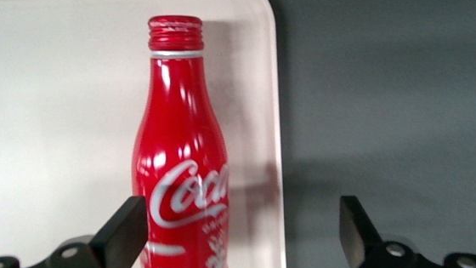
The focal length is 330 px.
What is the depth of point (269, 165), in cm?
20.8
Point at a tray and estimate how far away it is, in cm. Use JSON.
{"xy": [66, 53], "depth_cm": 20.7}
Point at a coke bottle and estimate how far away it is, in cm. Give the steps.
Position in the image: (180, 168)
Edge pixels: (134, 156), (226, 153)
Span in the image = √((226 - 134)² + (156 - 153)²) = 92 px
True span ≈ 4.6 cm
Distance = focal length · true span / span in the image = 330 · 4.6 / 92 = 16.5 cm
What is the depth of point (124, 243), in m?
0.12
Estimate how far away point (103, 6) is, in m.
0.20
